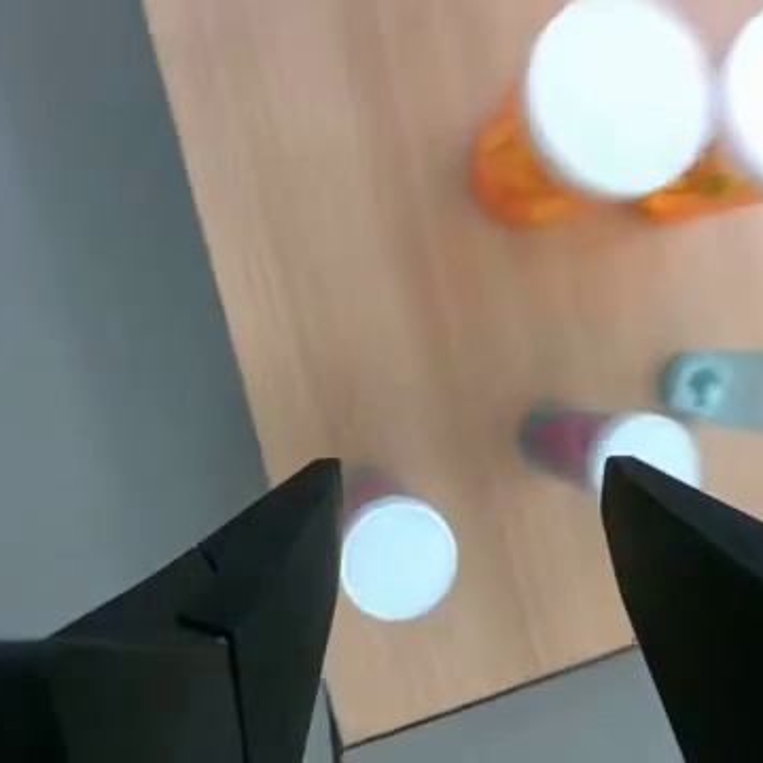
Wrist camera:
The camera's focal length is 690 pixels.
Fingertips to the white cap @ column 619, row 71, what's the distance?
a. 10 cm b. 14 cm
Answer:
a
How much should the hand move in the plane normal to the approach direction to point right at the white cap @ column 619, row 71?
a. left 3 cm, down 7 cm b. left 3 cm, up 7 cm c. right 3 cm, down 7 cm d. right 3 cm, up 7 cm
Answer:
d
